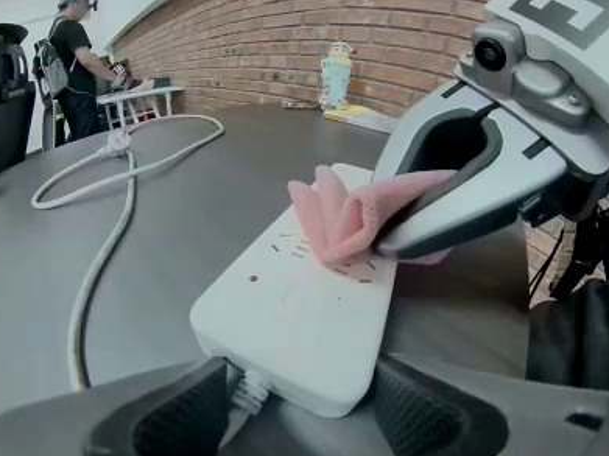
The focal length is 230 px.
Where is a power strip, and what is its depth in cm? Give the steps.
Location: (298, 322)
Opposite edges: (226, 270), (378, 350)
Size in the image = √((378 - 226)² + (350 - 270)²) = 172 px
Physical size ≈ 8.2 cm
Distance = focal length · physical size / size in the image = 230 · 8.2 / 172 = 11.0 cm
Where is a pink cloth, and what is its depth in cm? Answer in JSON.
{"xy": [357, 226], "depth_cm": 10.8}
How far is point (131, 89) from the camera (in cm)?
142.3
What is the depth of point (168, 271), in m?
0.153
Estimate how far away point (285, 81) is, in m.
0.921
